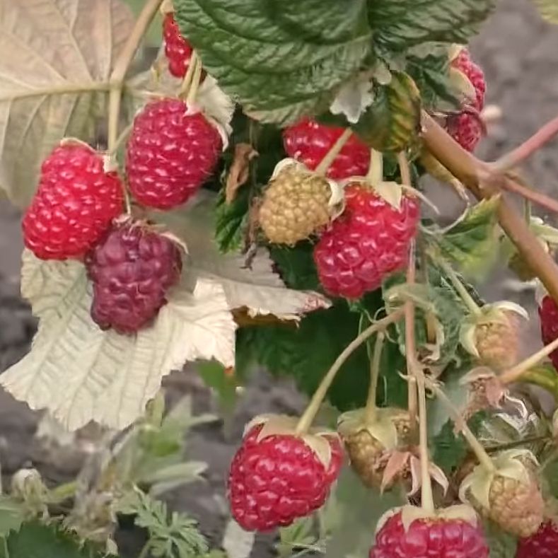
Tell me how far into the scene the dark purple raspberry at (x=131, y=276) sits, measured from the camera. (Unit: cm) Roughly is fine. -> 36
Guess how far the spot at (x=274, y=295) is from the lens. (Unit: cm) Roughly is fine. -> 38
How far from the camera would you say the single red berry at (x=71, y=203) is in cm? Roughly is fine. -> 36
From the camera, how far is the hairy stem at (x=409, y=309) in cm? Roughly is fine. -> 35
